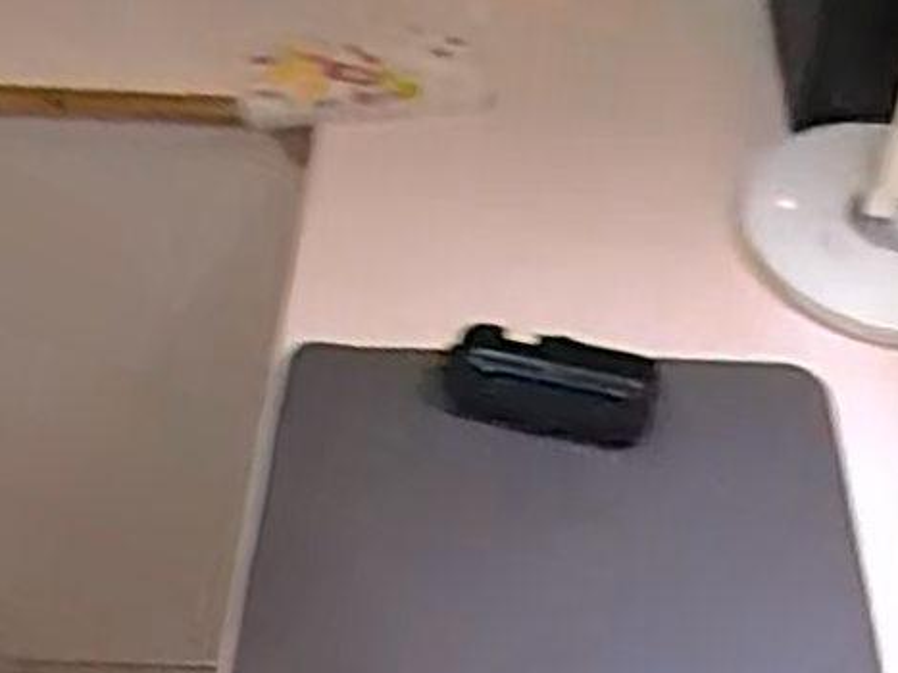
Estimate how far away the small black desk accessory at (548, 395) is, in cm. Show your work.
Opposite edges: (438, 365), (654, 408)
Real size ≈ 11.8 cm
Apparent size = √((654 − 438)² + (408 − 365)²) = 220 px
Focal length ≈ 1350 px
Depth = focal length × real size ÷ apparent size = 1350 × 11.8 ÷ 220 = 72.4 cm
